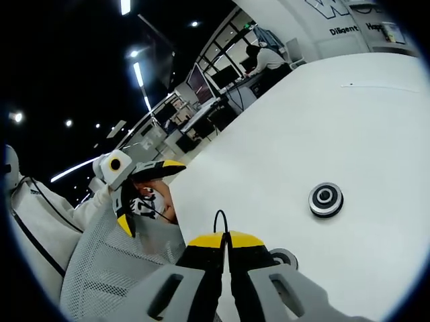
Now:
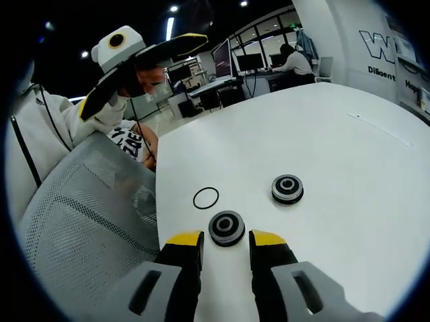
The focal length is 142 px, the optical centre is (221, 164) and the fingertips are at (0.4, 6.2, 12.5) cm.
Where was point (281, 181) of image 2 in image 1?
[318, 194]
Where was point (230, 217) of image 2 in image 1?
[280, 257]
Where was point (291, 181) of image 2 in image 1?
[327, 190]
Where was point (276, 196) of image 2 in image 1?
[317, 213]
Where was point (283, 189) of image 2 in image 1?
[323, 203]
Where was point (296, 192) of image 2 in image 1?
[337, 201]
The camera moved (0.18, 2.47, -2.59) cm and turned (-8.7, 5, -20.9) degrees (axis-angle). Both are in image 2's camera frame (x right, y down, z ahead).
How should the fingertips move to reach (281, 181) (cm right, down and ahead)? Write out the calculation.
In image 1: (318, 194)
Lens distortion: too large to triangulate
Depth by eye ≈ 17.2 cm
Right of the camera ≈ 7.8 cm
Down from the camera ≈ 2.2 cm
Offset = (right, down, depth) - fingertips = (7.8, 2.2, 17.2) - (0.4, 6.2, 12.5) = (7.4, -4.0, 4.7) cm
Would the fingertips close on that exact spot? no
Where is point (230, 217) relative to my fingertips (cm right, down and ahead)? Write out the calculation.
In image 1: (280, 257)
Lens distortion: too large to triangulate
Depth by eye ≈ 15.6 cm
Right of the camera ≈ 1.1 cm
Down from the camera ≈ 6.1 cm
Offset = (right, down, depth) - fingertips = (1.1, 6.1, 15.6) - (0.4, 6.2, 12.5) = (0.7, -0.1, 3.1) cm
Would the fingertips close on that exact spot? no
